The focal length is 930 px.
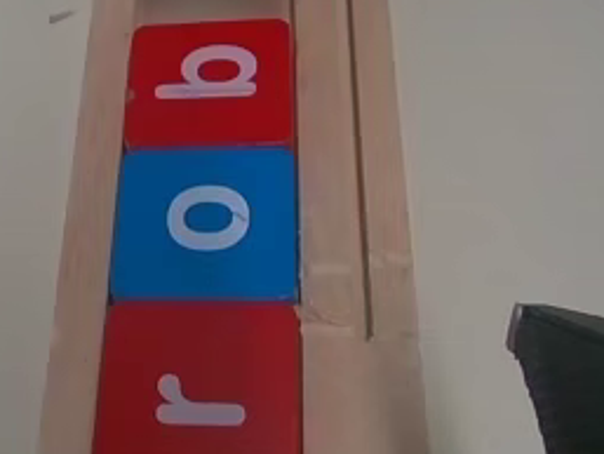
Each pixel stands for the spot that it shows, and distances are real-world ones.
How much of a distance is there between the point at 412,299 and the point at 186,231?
0.039 m

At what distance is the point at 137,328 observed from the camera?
0.149 metres

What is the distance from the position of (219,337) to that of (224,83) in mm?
52

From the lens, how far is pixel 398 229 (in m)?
0.165

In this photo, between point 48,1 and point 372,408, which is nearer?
point 372,408

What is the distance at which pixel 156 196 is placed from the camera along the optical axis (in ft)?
0.532

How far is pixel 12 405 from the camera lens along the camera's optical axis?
0.152m

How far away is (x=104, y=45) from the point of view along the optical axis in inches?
7.41

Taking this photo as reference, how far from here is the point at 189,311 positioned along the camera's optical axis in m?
0.150

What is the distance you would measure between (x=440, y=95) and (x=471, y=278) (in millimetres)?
40

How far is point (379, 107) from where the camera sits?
17.9 centimetres

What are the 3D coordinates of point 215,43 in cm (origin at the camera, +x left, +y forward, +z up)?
(1.7, 18.1, 3.6)

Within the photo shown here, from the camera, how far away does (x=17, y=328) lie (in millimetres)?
160

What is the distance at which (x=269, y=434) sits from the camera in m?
0.140

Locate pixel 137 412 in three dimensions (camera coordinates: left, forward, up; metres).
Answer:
(0.025, 0.142, -0.029)

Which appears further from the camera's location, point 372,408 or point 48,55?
point 48,55

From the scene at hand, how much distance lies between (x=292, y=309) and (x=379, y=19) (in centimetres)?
6.9

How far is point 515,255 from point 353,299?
1.21 inches

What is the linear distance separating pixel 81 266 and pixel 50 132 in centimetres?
3.7

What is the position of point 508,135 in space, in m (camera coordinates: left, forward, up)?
(-0.037, 0.182, 0.017)
